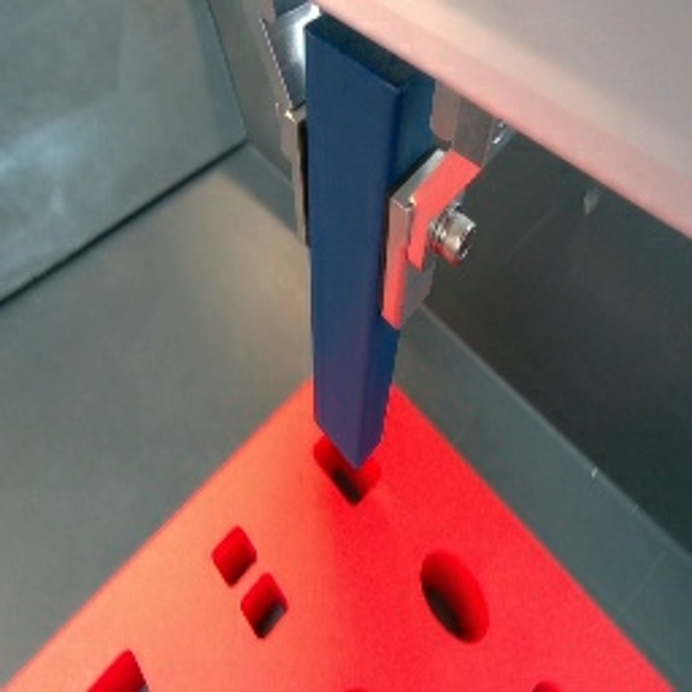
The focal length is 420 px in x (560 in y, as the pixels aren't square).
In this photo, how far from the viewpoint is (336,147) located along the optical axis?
0.395 feet

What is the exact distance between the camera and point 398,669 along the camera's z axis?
0.194 metres

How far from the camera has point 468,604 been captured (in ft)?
0.736

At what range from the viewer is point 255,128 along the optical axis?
440 mm

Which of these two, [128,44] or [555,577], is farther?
[128,44]

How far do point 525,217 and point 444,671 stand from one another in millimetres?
207

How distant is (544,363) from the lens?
0.979 feet

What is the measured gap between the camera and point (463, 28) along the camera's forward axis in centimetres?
7.1

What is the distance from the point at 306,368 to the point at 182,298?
0.120 metres

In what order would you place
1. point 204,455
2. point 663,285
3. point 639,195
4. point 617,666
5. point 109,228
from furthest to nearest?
point 109,228
point 204,455
point 663,285
point 617,666
point 639,195

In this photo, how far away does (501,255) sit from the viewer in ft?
0.969

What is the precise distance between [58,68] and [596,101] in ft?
1.471

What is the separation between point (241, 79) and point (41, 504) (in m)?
0.337

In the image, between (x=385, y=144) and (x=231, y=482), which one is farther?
(x=231, y=482)

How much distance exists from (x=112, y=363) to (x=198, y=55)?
25.6 centimetres

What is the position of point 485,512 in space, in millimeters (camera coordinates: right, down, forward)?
(80, 68, 229)

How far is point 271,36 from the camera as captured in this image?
11.7 cm

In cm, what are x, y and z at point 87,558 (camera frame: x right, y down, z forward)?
(-15.6, 9.9, 26.1)

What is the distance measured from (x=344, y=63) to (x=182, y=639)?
197mm

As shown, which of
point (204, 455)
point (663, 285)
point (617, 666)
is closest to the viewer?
point (617, 666)

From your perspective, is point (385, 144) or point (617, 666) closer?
point (385, 144)

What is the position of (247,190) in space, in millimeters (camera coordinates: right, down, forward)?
(-91, -116, 421)

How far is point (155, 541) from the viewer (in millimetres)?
218
